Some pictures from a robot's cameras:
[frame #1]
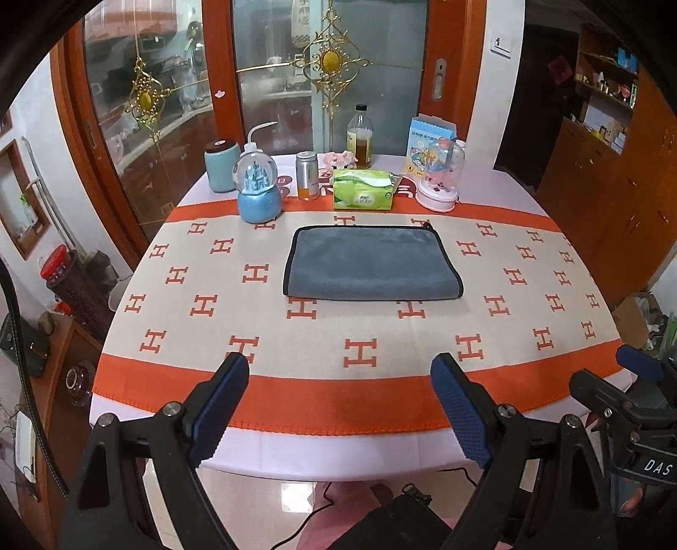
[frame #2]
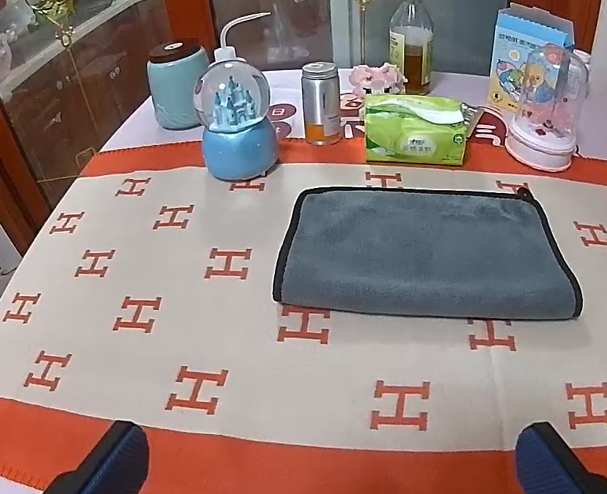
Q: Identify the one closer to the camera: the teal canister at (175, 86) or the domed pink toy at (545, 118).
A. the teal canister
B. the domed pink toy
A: B. the domed pink toy
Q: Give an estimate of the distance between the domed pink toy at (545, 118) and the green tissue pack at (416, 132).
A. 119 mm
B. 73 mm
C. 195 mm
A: C. 195 mm
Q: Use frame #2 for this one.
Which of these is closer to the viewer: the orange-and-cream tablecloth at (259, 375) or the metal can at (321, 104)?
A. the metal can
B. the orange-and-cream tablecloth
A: B. the orange-and-cream tablecloth
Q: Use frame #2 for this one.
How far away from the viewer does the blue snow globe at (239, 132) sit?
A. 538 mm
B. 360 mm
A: A. 538 mm
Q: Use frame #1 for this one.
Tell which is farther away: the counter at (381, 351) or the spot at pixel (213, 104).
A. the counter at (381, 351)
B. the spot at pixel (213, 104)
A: B. the spot at pixel (213, 104)
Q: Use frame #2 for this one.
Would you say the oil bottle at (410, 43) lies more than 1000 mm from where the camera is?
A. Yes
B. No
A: B. No
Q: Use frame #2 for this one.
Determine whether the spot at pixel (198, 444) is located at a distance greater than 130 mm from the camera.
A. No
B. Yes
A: B. Yes
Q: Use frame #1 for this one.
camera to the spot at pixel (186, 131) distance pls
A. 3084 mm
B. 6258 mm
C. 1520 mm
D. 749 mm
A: D. 749 mm
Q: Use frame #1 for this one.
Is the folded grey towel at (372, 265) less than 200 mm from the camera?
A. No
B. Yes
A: A. No
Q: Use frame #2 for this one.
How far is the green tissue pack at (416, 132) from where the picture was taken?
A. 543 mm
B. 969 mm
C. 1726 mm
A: A. 543 mm
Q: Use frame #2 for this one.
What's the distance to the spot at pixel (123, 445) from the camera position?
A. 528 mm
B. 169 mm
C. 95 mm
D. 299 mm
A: C. 95 mm
